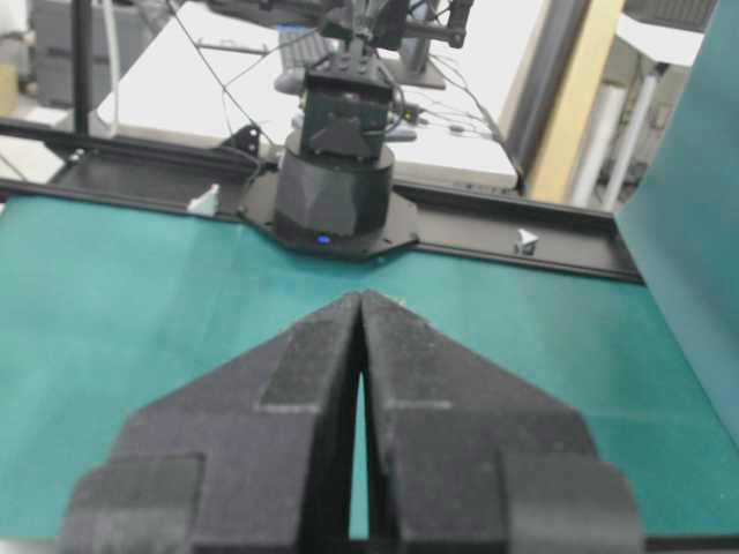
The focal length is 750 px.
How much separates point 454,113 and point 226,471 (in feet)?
3.875

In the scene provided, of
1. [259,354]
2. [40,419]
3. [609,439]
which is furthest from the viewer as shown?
[609,439]

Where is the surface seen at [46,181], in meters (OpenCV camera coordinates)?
(-0.323, -0.109, 0.767)

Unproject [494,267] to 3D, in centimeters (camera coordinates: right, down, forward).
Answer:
(13.8, -2.3, 79.1)

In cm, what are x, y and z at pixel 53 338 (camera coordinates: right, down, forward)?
(-23.2, 3.8, 56.3)

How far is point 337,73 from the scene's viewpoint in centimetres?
71.2

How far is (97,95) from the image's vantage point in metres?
0.948

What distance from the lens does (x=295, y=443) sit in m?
0.083

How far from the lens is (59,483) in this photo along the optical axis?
0.456 m

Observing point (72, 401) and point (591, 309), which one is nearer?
point (72, 401)

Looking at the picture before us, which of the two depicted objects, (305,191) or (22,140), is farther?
(22,140)

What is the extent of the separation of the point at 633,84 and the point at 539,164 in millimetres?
289

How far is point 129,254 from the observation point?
2.236ft

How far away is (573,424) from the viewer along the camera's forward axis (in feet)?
0.287

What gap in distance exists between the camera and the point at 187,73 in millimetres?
1137

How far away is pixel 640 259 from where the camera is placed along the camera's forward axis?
81.4 cm

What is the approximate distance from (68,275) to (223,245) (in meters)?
0.151

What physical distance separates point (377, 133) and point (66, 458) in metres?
0.417

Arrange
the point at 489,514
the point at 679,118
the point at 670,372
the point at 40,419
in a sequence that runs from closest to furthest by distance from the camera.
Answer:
the point at 489,514
the point at 40,419
the point at 670,372
the point at 679,118

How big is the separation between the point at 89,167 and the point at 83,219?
0.370ft

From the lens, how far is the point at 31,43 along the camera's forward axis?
8.287ft

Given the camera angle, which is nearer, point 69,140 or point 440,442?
point 440,442

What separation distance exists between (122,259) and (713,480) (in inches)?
20.74
